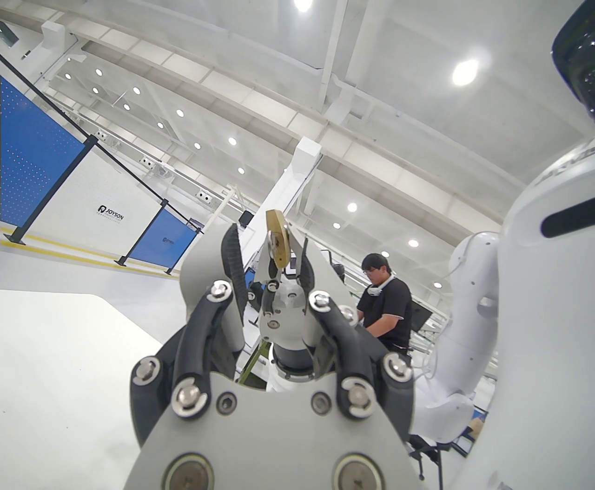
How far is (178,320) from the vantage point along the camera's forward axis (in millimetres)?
2603

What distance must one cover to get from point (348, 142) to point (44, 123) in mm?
3931

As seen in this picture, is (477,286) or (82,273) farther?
(82,273)

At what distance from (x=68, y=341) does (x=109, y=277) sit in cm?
254.2

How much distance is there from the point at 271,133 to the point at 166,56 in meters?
2.671

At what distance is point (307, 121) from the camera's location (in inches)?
159.90

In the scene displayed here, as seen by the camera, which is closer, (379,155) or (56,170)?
(56,170)

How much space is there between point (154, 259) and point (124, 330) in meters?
3.739

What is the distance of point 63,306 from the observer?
0.466m

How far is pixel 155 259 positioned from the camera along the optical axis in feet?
12.590

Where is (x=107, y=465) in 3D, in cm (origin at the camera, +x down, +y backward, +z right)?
(26.5, -23.9, -21.2)

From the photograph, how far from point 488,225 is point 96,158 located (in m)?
5.751

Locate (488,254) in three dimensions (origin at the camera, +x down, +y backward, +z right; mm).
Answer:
(11, -362, 354)

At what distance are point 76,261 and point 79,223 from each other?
0.408m

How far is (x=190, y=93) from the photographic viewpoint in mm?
4682

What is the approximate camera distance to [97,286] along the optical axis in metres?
2.066

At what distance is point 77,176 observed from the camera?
6.546ft

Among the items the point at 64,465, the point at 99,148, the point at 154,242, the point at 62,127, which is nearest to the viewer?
the point at 64,465

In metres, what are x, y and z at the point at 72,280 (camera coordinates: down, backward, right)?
(0.283, -1.839, -1.821)

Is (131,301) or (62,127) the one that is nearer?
(62,127)

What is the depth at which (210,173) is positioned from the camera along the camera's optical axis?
20.451ft

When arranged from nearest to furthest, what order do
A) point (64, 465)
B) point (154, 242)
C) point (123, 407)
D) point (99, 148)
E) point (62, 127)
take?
point (64, 465) < point (123, 407) < point (62, 127) < point (99, 148) < point (154, 242)

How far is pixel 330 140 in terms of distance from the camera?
3903 mm
